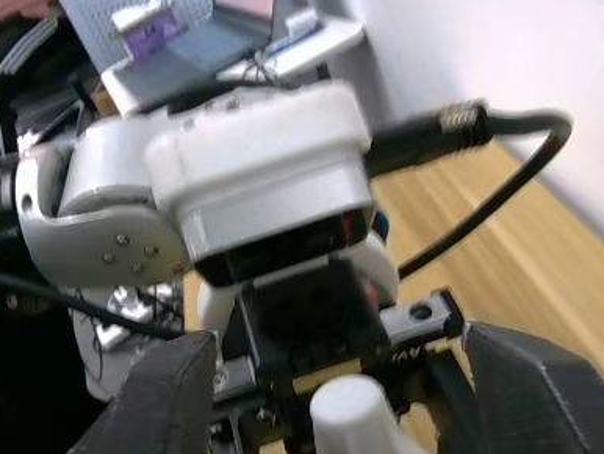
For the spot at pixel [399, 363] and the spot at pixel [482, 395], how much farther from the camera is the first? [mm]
69mm
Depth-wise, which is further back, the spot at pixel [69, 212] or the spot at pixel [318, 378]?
The spot at pixel [69, 212]
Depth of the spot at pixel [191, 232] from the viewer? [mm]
139mm
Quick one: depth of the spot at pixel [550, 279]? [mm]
361mm
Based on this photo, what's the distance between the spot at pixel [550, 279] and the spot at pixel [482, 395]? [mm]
293mm
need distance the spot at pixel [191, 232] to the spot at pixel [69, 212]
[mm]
95mm
